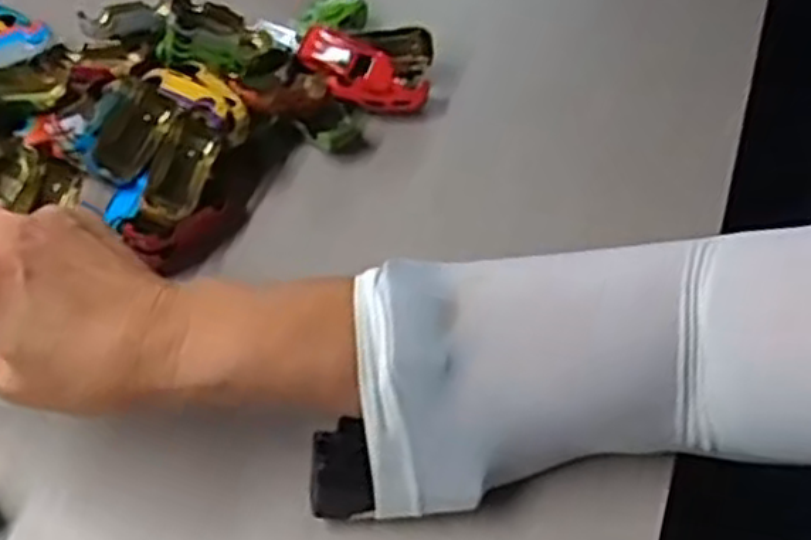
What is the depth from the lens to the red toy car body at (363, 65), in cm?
58.8
